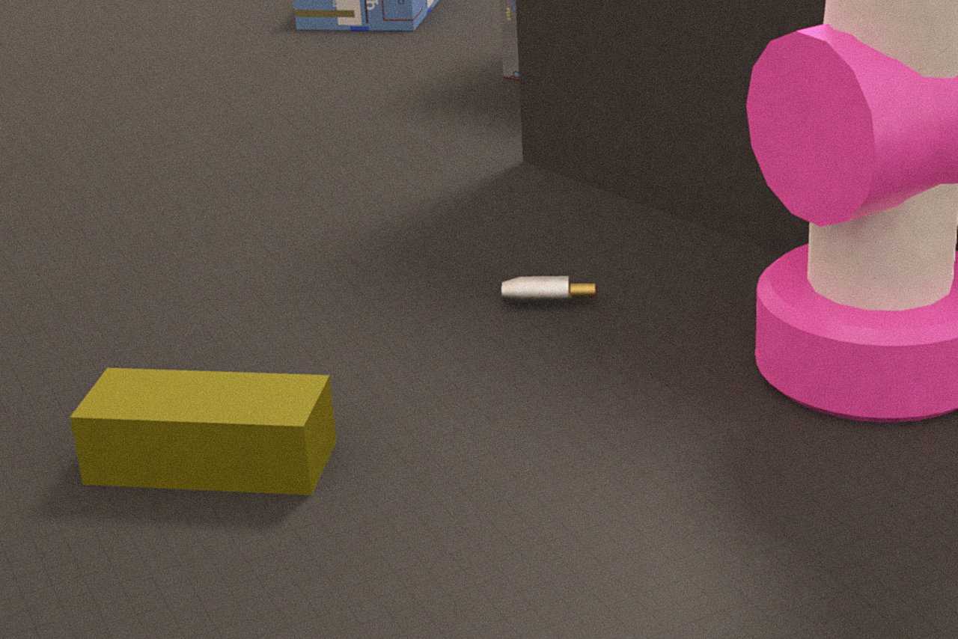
- Please tell me whether the plug located at x=545, y=291 or the block located at x=206, y=430 is farther from the camera.
- The plug
- Guess how far the surface at x=620, y=435 is from the lens. Measure in centimetres.
- ~55.1cm
- Which one is more distant from the lens: the surface at x=277, y=409 or the surface at x=754, y=48?
- The surface at x=754, y=48
- Work out how far the surface at x=526, y=356 is from the camera's viewpoint. Measure in centimetres.
- ~60.5cm
- please estimate depth for the surface at x=774, y=225
Measure in centimetres.
- ~66.9cm
